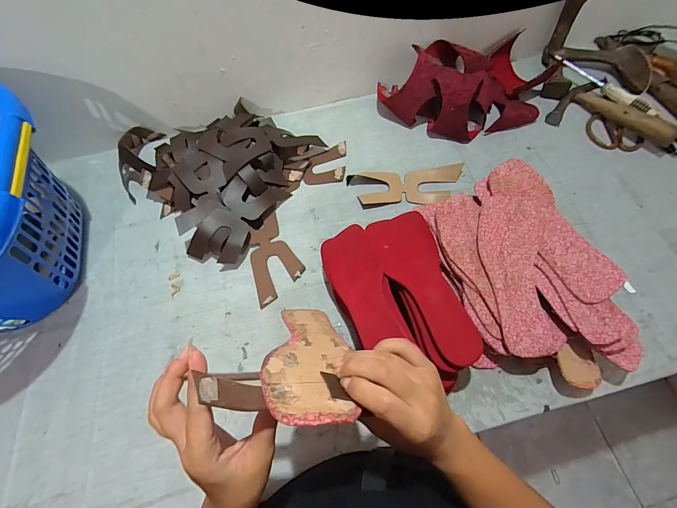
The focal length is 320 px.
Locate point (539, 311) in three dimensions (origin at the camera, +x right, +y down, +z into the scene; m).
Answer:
(0.273, 0.078, 0.435)

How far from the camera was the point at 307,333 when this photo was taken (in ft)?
1.116

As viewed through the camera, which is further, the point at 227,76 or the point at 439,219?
the point at 227,76

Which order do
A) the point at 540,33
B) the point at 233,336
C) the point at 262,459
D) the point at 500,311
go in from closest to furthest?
the point at 262,459 < the point at 500,311 < the point at 233,336 < the point at 540,33

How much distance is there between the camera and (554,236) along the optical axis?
0.466 metres

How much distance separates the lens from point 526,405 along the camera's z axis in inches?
17.75

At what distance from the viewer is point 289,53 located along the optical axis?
60.0 cm

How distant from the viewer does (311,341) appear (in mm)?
316

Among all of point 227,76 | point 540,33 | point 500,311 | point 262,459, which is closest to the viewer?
point 262,459

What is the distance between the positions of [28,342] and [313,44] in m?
0.703

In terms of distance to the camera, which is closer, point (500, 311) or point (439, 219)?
point (500, 311)

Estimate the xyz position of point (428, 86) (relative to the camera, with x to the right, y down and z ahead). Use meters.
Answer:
(0.173, -0.322, 0.617)

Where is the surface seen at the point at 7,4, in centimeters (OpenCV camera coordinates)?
(-47.2, -35.5, 45.8)

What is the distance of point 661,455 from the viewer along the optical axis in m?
1.037

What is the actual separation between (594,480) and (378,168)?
47.39 inches

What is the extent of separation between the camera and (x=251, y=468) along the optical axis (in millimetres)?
230

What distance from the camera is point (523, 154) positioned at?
0.631m

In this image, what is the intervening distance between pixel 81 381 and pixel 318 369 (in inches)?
17.39

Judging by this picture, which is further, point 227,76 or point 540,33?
point 540,33

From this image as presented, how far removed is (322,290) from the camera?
21.14 inches

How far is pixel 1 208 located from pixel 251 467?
40.7 centimetres

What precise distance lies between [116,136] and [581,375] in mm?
903

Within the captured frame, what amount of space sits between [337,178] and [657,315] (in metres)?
0.563
